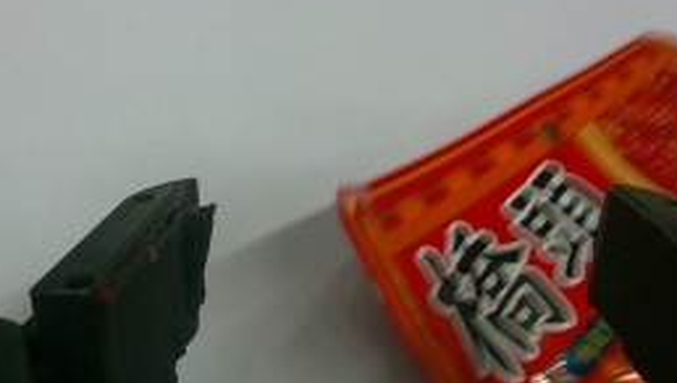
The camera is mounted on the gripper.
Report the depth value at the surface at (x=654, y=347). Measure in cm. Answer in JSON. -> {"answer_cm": 8.0}
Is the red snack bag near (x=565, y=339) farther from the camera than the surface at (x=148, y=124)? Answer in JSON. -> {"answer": false}
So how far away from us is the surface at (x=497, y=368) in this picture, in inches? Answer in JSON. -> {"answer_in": 4.4}
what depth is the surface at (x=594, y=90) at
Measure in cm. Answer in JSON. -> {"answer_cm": 18.1}
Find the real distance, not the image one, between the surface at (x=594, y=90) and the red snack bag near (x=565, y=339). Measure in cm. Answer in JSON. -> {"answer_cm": 9.5}
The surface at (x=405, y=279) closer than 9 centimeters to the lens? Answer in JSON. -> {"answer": false}
